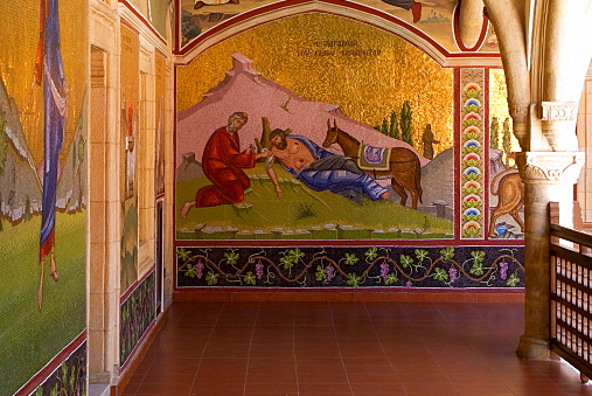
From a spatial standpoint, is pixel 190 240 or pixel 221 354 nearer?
pixel 221 354

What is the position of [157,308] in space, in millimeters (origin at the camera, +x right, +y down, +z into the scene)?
(-1482, 1181, 10124)

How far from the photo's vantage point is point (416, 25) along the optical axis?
12.0m

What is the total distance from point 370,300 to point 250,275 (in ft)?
5.19

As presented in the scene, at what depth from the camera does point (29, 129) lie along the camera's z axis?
4.51m

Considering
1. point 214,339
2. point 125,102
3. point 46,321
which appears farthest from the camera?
point 214,339

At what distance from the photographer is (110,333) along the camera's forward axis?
707 cm

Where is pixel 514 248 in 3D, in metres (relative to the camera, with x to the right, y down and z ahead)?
(2.87, 0.66, 12.28)

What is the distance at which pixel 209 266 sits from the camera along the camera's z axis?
478 inches

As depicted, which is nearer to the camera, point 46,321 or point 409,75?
point 46,321

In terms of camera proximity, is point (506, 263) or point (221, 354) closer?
point (221, 354)

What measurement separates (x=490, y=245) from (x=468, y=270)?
0.44m

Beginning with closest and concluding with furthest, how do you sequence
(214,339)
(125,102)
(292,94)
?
(125,102) < (214,339) < (292,94)

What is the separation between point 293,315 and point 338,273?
143cm

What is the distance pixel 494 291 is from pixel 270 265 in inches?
116

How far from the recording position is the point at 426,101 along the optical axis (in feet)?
40.0

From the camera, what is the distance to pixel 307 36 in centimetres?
1203

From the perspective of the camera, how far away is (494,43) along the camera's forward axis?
12.1m

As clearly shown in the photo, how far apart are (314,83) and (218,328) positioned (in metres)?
3.63

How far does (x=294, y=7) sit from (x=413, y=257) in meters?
3.58

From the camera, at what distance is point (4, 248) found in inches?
163

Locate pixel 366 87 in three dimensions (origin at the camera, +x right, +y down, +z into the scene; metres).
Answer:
(0.91, -1.44, 12.10)

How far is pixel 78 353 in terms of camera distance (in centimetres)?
588
